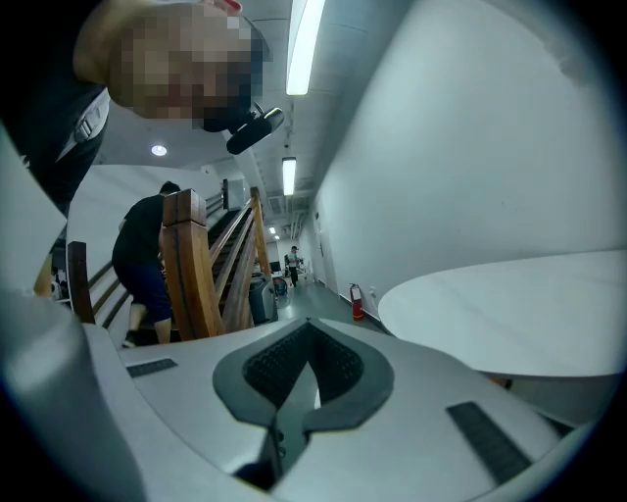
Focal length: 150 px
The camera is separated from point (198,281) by 50.3 centimeters.
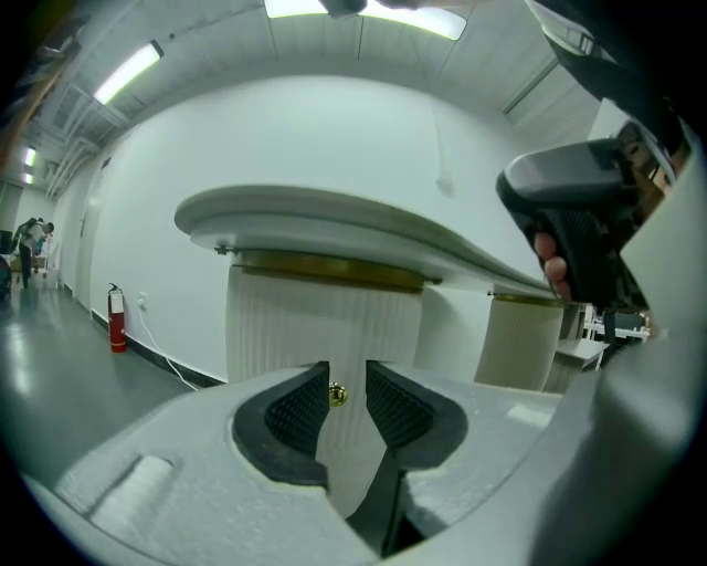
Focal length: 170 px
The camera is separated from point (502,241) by 81.3 centimeters.
